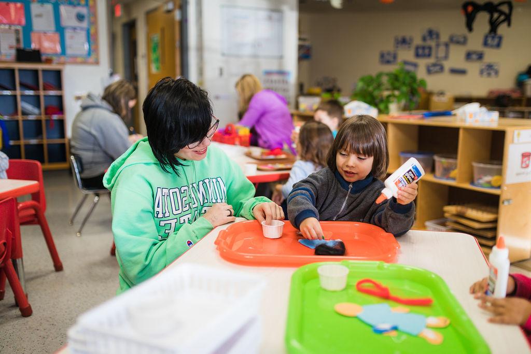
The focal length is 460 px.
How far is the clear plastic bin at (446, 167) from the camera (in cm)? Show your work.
Opposite edges: (445, 154), (445, 180)
True size ~ 19.4 cm
Size in the image = 180 - 154 = 26 px
Depth = focal length * true size / size in the image = 460 * 19.4 / 26 = 343.2 cm
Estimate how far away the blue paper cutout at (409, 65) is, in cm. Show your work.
Opposite edges: (401, 61), (418, 68)
True size ~ 33.1 cm
Size in the image = sqrt((418 - 401)**2 + (68 - 61)**2) = 18 px
Depth = focal length * true size / size in the image = 460 * 33.1 / 18 = 845.9 cm
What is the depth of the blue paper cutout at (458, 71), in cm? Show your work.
Opposite edges: (448, 70), (467, 72)
True size ~ 31.5 cm
Size in the image = sqrt((467 - 448)**2 + (72 - 70)**2) = 19 px
Depth = focal length * true size / size in the image = 460 * 31.5 / 19 = 762.6 cm
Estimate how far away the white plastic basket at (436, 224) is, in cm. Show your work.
Opposite edges: (425, 226), (449, 226)
True size ~ 18.6 cm
Size in the image = 449 - 425 = 24 px
Depth = focal length * true size / size in the image = 460 * 18.6 / 24 = 356.5 cm
